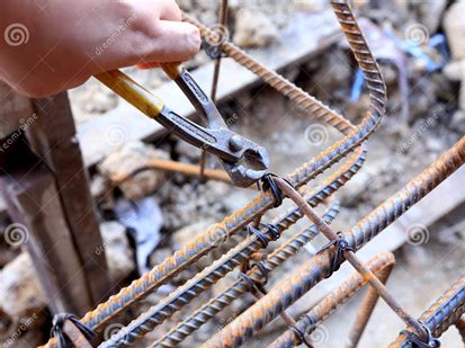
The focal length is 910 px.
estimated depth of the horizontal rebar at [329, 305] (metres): 1.0
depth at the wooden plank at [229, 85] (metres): 1.6
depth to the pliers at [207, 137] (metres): 0.8
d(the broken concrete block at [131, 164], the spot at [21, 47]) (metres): 0.7
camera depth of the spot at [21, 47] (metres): 0.7
